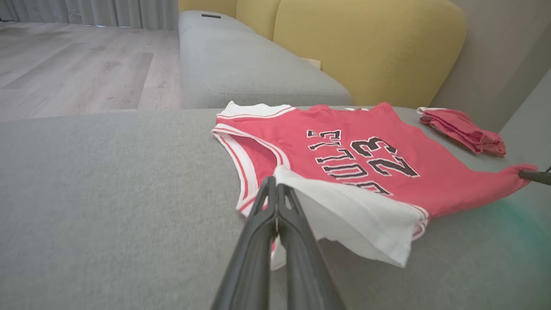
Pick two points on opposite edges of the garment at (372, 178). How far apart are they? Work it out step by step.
Physical size ≈ 34.8 cm
Opposite edges: (216, 124), (461, 210)
Size in pixels = √((461 - 216)² + (210 - 124)²) = 260 px
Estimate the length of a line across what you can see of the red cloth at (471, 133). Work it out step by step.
Physical size ≈ 18.7 cm
Opposite edges: (426, 108), (505, 153)
Size in pixels = √((505 - 426)² + (153 - 108)²) = 91 px
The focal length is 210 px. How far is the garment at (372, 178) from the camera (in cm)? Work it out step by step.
Depth = focal length × physical size / size in pixels = 210 × 34.8 / 260 = 28.1 cm
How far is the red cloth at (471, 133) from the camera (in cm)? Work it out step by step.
Depth = focal length × physical size / size in pixels = 210 × 18.7 / 91 = 43.2 cm
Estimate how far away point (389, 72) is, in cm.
69.9
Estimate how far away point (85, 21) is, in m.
2.593
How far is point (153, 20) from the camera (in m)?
2.885
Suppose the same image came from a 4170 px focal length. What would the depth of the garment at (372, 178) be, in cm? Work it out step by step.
Depth = focal length × physical size / size in pixels = 4170 × 34.8 / 260 = 558.1 cm
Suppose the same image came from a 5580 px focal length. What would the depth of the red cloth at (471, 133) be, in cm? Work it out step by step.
Depth = focal length × physical size / size in pixels = 5580 × 18.7 / 91 = 1146.7 cm
